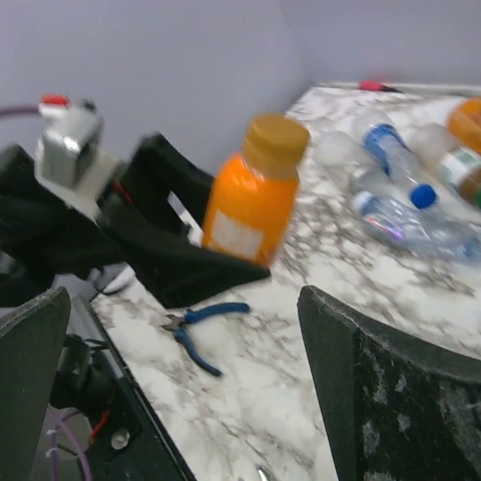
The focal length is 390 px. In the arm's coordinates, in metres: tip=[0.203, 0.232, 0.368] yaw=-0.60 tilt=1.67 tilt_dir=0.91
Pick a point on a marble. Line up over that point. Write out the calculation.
Marble: pixel (237, 421)
Where the gripper would land: below the picture
Error right in the picture ≈ -0.143 m
Error up in the picture ≈ 0.113 m
Picture right, in the arm's axes = (cos(yaw), sin(yaw)) = (cos(-0.60), sin(-0.60)) = (0.825, -0.565)
Picture up, in the arm's axes = (-sin(yaw), cos(yaw)) = (0.565, 0.825)
Move = error right × picture right + error up × picture up = -0.143 × (0.825, -0.565) + 0.113 × (0.565, 0.825) = (-0.054, 0.174) m
Goal = tip + move = (0.203, 0.232) + (-0.054, 0.174) = (0.149, 0.406) m
Distance to move = √((-0.054)² + 0.174²) = 0.182 m
Lined up before the move (within 0.02 m)? 0.182 ≥ 0.02, so no
